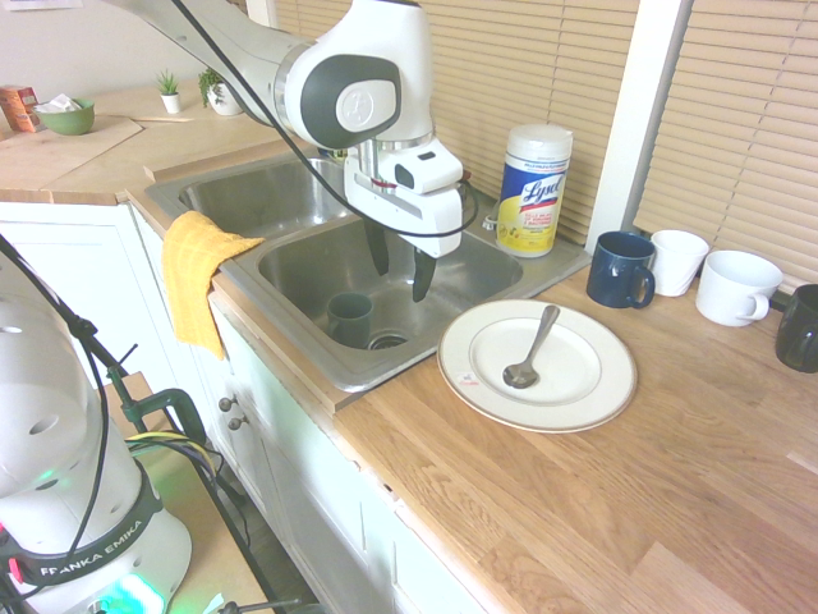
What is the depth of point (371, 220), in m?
0.69
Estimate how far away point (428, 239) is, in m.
0.58
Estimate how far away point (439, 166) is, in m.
0.55
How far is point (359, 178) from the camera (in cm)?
65.8
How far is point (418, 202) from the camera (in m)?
0.55
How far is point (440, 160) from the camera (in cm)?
55.5
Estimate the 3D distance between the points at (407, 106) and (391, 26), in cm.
7.6
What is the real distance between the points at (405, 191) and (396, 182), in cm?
1.4
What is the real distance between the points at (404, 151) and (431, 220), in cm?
8.1
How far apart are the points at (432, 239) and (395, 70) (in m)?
0.18
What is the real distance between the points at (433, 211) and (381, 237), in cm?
16.5
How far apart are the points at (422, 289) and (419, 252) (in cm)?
6.5
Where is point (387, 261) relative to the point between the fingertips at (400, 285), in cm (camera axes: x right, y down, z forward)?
-1.9, -3.6, 1.9
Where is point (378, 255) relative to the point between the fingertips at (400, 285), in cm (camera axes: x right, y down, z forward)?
-3.1, -4.4, 0.2
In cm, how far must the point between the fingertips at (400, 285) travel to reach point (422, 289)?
5.5
